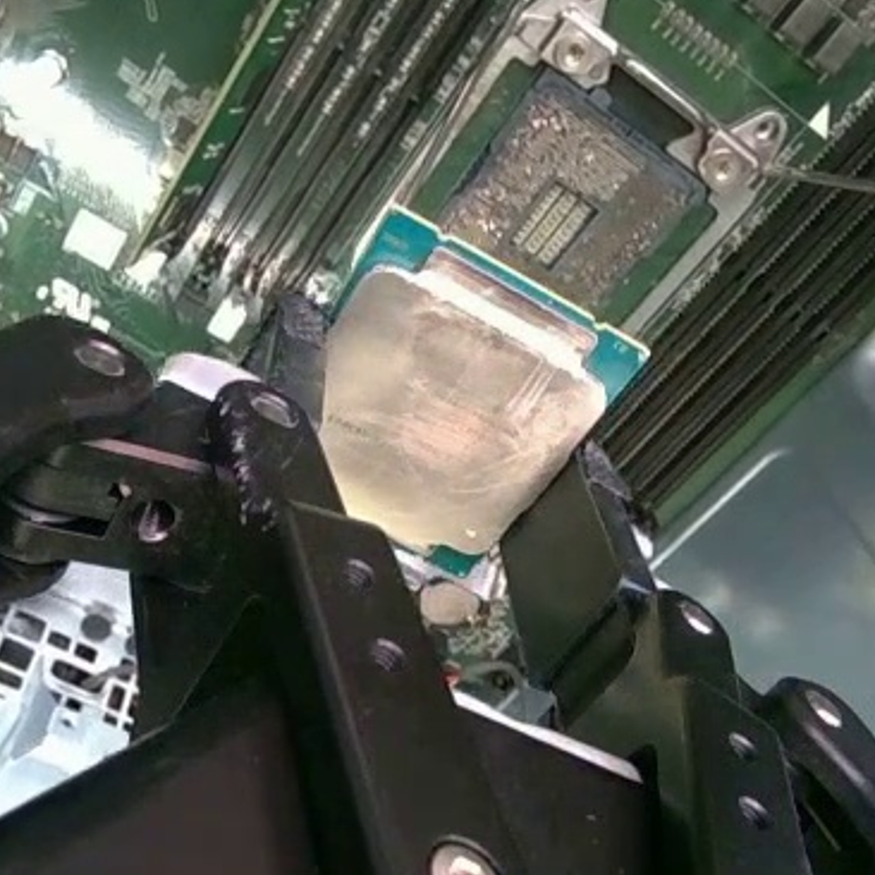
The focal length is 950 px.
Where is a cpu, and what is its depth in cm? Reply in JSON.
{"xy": [462, 414], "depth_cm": 14.4}
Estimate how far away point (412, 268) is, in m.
0.135
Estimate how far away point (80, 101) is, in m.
0.224
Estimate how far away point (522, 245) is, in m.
0.238
